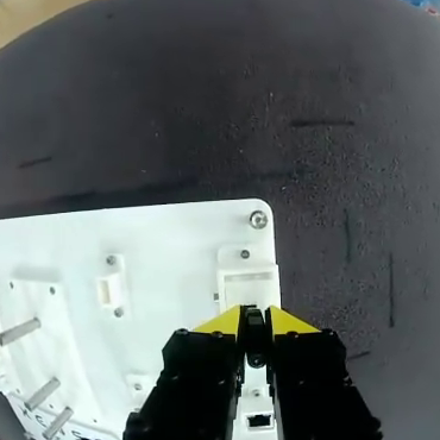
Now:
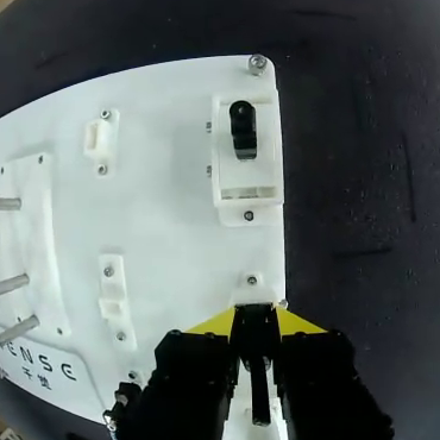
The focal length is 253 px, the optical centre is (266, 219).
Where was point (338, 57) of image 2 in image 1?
[333, 182]
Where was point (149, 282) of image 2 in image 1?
hidden
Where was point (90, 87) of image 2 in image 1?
[90, 220]
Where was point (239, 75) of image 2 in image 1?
[240, 226]
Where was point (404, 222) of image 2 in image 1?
[384, 329]
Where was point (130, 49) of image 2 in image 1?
[120, 171]
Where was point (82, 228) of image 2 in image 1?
[108, 353]
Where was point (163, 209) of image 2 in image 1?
hidden
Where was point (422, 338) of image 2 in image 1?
[399, 404]
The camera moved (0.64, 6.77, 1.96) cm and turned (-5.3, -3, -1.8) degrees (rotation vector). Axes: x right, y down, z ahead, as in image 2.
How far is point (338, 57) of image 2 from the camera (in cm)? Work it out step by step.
Match in image 1: (333, 182)
Lens distortion: too large to triangulate
Estimated depth ≈ 13.3 cm
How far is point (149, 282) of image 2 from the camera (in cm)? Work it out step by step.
Match in image 1: hidden, so can't triangulate
Estimated depth ≈ 12.2 cm
